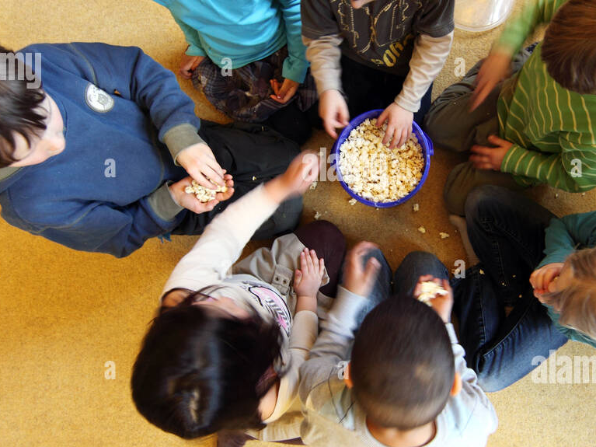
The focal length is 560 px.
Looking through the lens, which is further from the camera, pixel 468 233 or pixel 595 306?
pixel 468 233

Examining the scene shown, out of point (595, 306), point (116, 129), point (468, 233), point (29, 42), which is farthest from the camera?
point (29, 42)

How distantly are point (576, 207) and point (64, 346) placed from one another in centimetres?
148

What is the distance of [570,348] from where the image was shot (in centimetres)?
146

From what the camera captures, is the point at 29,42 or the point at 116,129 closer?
the point at 116,129

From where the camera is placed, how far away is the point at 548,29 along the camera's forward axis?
992 mm

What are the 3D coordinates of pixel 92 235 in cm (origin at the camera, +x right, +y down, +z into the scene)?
(-43, 3, 124)

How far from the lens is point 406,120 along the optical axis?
130cm

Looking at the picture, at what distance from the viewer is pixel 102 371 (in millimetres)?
1639

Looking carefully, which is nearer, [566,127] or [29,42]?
[566,127]

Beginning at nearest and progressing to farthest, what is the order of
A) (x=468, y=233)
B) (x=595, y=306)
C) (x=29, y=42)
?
(x=595, y=306) → (x=468, y=233) → (x=29, y=42)

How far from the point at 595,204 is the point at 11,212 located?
141 cm

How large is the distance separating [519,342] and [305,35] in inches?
34.6

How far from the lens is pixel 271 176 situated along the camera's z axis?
4.82 feet

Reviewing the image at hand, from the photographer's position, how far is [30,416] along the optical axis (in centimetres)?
165

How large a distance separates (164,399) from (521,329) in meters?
0.85

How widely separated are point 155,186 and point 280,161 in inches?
13.0

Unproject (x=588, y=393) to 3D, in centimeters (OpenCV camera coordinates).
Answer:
(77, 45, 145)

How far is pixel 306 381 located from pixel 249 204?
394 mm

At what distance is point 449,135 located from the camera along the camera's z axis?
1.45 metres

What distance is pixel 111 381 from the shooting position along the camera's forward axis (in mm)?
1632

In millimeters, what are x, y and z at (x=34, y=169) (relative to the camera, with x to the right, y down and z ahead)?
(-489, -103, 1090)

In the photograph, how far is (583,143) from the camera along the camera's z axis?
1082 mm
